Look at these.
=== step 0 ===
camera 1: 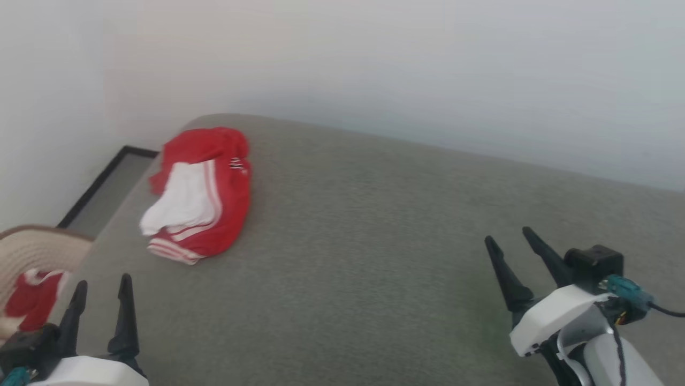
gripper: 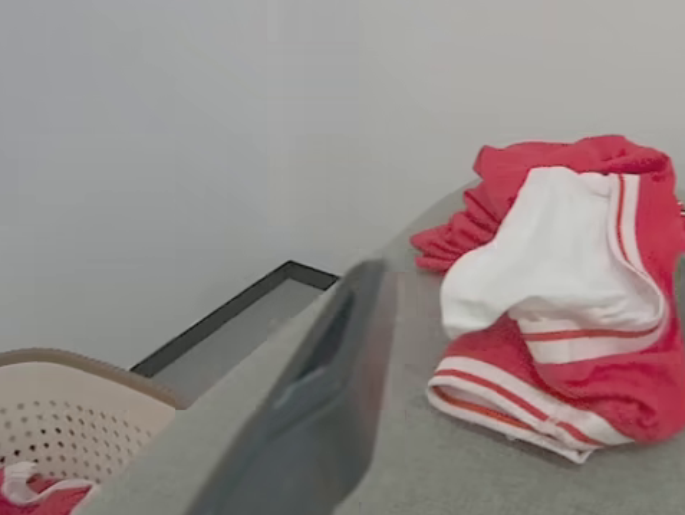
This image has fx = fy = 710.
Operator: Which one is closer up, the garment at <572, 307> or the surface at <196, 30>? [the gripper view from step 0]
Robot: the garment at <572, 307>
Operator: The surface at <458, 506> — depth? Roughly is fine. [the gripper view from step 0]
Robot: 30cm
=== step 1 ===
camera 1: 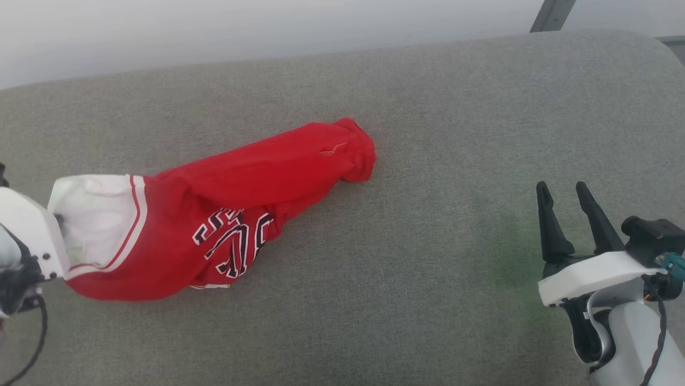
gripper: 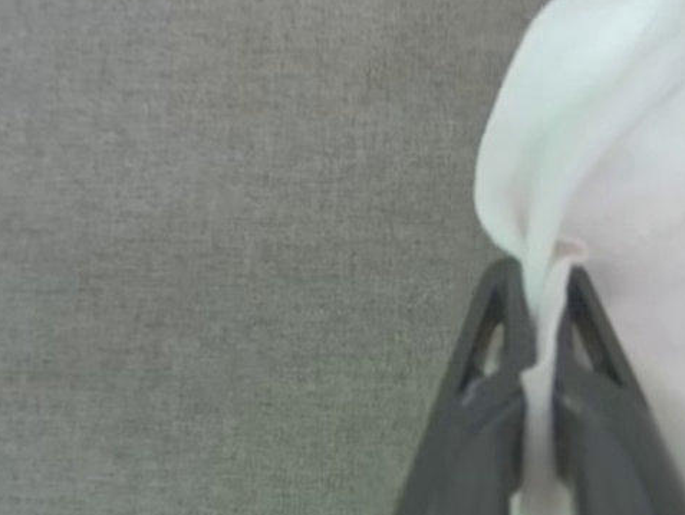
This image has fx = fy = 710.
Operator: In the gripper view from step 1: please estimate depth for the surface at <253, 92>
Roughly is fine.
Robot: 21cm
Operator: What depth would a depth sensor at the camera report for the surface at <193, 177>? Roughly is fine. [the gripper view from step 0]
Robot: 91cm
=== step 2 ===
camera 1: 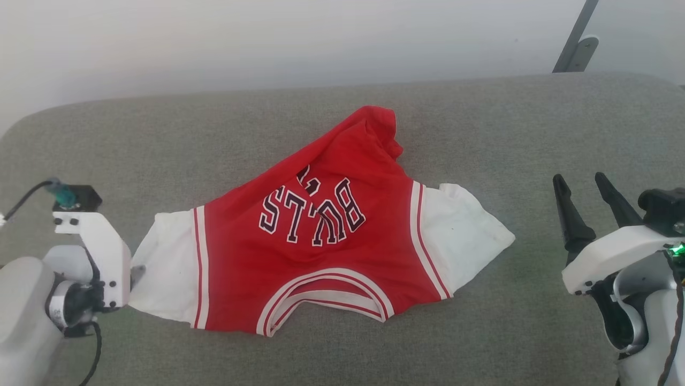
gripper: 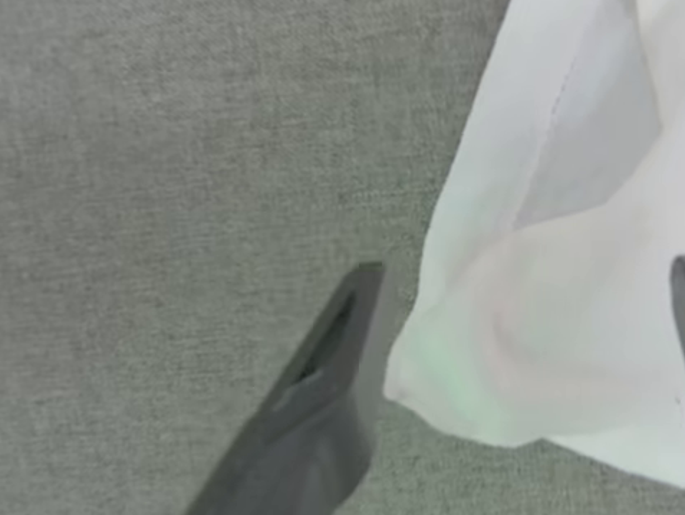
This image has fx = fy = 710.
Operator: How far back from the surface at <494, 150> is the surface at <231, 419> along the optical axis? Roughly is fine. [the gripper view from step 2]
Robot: 3cm
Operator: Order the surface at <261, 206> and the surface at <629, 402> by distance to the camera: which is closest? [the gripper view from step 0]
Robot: the surface at <629, 402>
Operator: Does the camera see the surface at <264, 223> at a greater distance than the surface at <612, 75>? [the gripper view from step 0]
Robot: yep
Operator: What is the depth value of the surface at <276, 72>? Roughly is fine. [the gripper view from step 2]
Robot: 17cm
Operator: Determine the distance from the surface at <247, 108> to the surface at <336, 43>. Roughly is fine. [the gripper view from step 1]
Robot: 3cm
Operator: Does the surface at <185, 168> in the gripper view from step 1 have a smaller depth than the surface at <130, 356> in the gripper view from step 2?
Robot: nope
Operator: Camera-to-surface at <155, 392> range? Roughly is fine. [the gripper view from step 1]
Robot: 20cm
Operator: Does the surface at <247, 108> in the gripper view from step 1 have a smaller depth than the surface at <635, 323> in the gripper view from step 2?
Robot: nope
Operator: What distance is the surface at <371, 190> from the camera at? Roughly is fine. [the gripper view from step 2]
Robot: 16cm
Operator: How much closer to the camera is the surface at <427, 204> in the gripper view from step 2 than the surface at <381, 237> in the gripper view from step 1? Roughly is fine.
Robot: 3cm
